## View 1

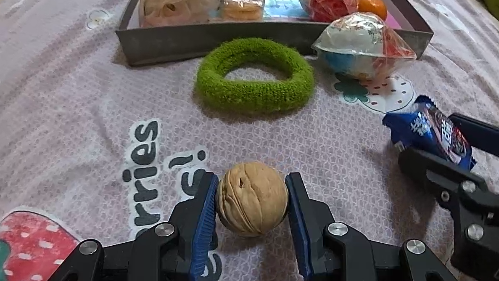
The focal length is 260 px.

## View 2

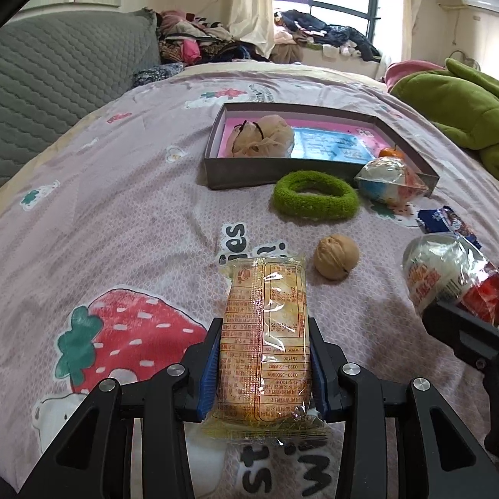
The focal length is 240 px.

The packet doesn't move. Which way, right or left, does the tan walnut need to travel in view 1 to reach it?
right

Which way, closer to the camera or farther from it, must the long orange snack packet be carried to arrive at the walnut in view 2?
farther

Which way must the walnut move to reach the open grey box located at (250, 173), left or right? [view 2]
left

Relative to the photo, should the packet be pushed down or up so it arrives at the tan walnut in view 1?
down

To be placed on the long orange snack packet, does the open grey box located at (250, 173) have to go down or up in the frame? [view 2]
down

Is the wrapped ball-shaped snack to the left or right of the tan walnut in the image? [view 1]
right

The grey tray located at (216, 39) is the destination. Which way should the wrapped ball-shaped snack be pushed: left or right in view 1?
left

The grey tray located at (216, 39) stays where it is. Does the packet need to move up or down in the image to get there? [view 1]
up

